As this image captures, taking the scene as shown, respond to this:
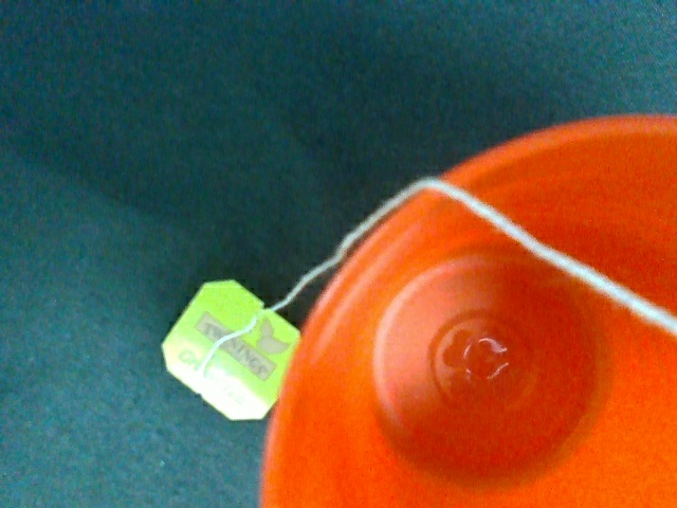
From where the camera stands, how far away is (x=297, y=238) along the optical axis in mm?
148

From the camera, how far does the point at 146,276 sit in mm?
149

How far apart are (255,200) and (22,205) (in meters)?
0.054

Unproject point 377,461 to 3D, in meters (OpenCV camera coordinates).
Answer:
(0.008, 0.042, 0.131)

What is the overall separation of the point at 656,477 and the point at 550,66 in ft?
0.293

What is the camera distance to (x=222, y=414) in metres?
0.149

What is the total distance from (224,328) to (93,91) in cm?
6.2

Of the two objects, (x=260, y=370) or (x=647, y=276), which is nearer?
(x=647, y=276)

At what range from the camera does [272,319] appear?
0.473 feet

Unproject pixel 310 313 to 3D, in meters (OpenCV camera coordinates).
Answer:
(-0.007, 0.014, 0.149)

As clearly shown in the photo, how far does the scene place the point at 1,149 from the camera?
14.9 centimetres

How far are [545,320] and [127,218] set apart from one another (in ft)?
0.321

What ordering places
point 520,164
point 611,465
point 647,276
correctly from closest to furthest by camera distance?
1. point 520,164
2. point 647,276
3. point 611,465

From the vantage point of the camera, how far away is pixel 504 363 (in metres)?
0.146

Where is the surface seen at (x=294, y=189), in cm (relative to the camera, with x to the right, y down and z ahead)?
(-1.0, -1.5, 14.8)

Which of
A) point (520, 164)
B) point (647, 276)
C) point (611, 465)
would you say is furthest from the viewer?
point (611, 465)

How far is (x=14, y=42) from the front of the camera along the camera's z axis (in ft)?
0.488

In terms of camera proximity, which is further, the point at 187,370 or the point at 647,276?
the point at 187,370

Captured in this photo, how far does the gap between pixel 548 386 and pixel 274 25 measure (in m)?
0.103

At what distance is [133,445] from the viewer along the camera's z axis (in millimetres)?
150

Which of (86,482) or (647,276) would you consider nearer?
(647,276)

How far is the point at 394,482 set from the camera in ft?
0.428

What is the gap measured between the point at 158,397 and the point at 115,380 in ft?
0.035
